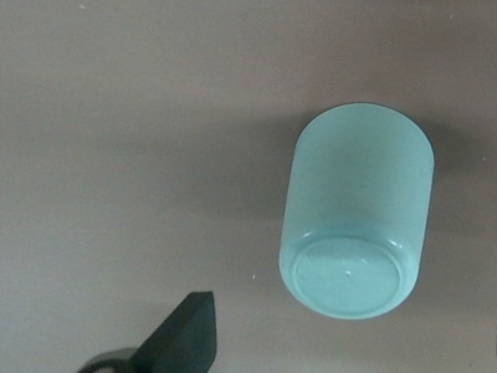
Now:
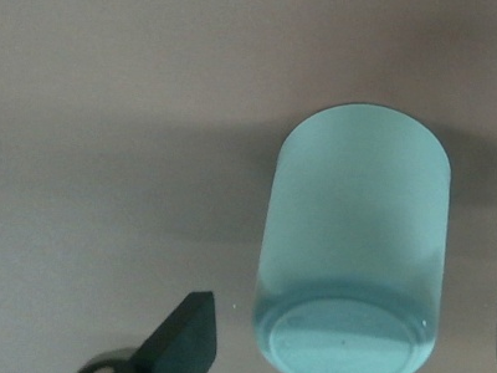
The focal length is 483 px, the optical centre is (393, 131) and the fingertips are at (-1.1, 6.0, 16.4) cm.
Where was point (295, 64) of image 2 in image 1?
[310, 70]
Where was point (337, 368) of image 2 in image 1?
[343, 297]
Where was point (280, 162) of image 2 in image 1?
[296, 149]
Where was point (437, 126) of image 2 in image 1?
[425, 122]
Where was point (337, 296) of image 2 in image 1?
[344, 236]
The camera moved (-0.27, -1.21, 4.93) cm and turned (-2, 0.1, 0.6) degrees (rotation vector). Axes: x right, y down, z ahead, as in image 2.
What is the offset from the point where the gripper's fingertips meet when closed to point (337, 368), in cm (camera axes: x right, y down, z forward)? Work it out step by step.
Match in image 1: (343, 297)
Lens distortion: small
Without the rotation = (343, 297) rotated by (2, -0.1, -0.6) degrees = (344, 279)
Disparity in y = 279 − 368 = -89 px
Pixels from centre = 279 − 131 = 148 px
Depth = (focal length × move down − pixels from centre × move ahead) ÷ disparity = (483 × (-1.21) − 148 × 4.93) ÷ (-89) = (-584.43 − 729.64) ÷ (-89) = -1314.07 ÷ (-89) = 14.8 cm
Right of the camera = (x − centre x) × depth ÷ focal length = (337 − 393) × 14.8 ÷ 483 = -1.7 cm
Down from the camera = (y − centre y) × depth ÷ focal length = (368 − 131) × 14.8 ÷ 483 = 7.3 cm
From the fingertips = (right, down, depth) − fingertips = (-1.7, 7.3, 14.8) − (-1.1, 6.0, 16.4) = (-0.6, 1.3, -1.6) cm
Is that point where the fingertips would close? maybe
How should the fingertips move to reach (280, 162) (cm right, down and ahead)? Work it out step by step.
Match in image 1: (296, 149)
Lens distortion: small
Without the rotation = (296, 149) rotated by (2, -0.1, -0.6) degrees = (295, 133)
Disparity in y = 133 − 162 = -29 px
Pixels from centre = 133 − 131 = 2 px
Depth = (focal length × move down − pixels from centre × move ahead) ÷ disparity = (483 × (-1.21) − 2 × 4.93) ÷ (-29) = (-584.43 − 9.86) ÷ (-29) = -594.29 ÷ (-29) = 20.5 cm
Right of the camera = (x − centre x) × depth ÷ focal length = (280 − 393) × 20.5 ÷ 483 = -4.8 cm
Down from the camera = (y − centre y) × depth ÷ focal length = (162 − 131) × 20.5 ÷ 483 = 1.3 cm
From the fingertips = (right, down, depth) − fingertips = (-4.8, 1.3, 20.5) − (-1.1, 6.0, 16.4) = (-3.7, -4.7, 4.1) cm
Is that point where the fingertips would close? no
